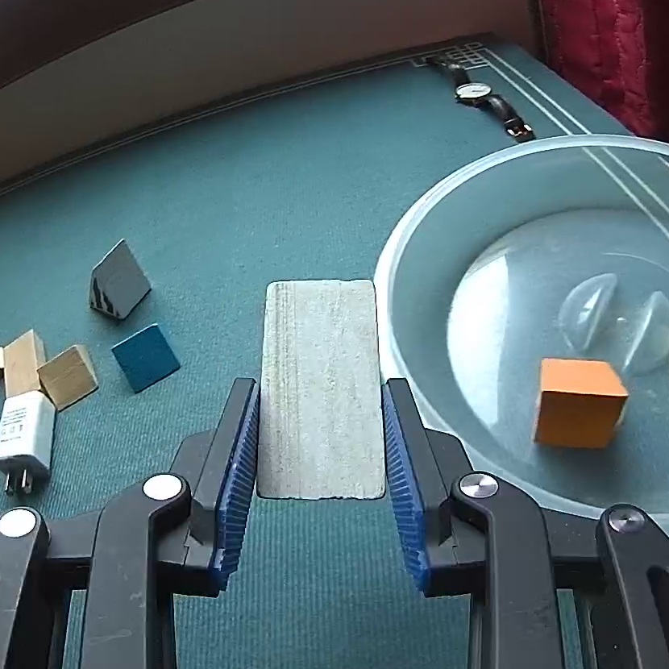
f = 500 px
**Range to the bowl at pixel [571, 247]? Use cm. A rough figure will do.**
24cm

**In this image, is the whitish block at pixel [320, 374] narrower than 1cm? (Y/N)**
N

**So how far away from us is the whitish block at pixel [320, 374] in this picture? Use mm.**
118mm

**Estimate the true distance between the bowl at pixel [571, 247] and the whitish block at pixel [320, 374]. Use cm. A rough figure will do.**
19cm

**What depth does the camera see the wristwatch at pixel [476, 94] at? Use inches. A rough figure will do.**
15in

